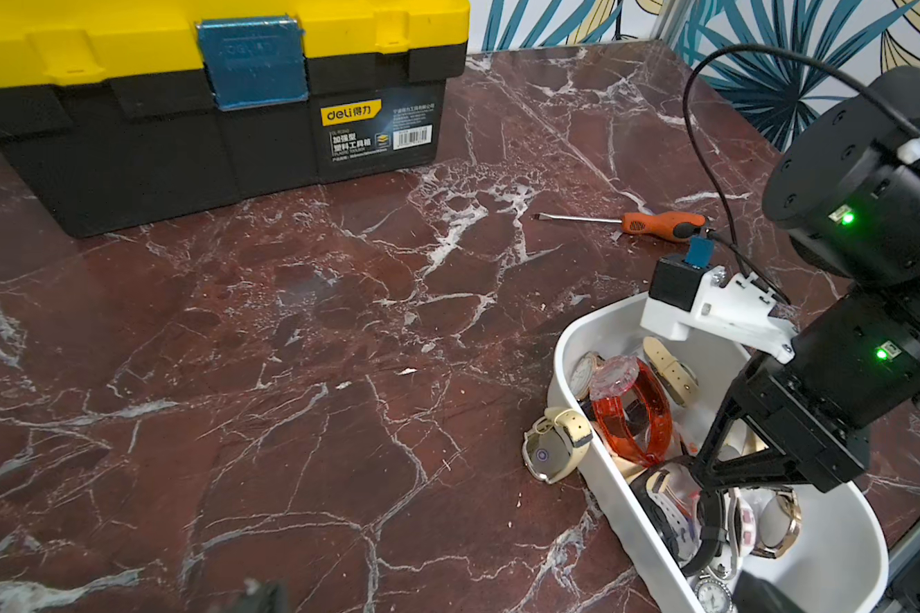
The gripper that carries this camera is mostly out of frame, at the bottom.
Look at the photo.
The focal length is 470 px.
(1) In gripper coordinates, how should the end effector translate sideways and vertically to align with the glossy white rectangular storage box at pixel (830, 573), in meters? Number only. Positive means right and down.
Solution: [0.236, 0.210]
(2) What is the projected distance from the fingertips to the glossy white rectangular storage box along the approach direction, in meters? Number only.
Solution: 0.167
